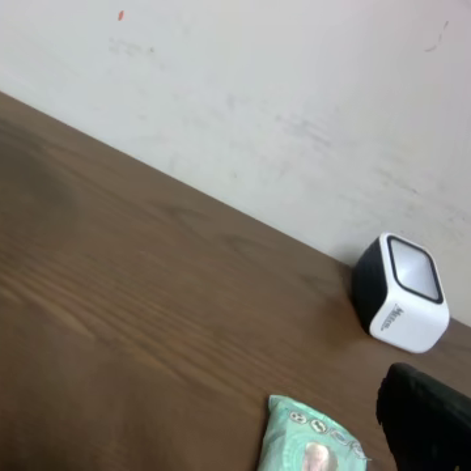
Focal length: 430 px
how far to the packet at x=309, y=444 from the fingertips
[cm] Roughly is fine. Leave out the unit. 24
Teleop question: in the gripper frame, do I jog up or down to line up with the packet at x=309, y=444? down
